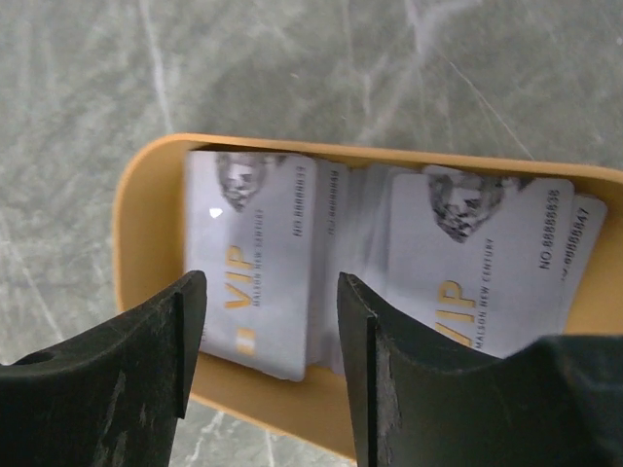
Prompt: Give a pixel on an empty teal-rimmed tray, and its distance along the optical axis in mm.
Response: Not in frame

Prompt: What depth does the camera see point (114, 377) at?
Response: 69 mm

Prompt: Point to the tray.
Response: (144, 185)

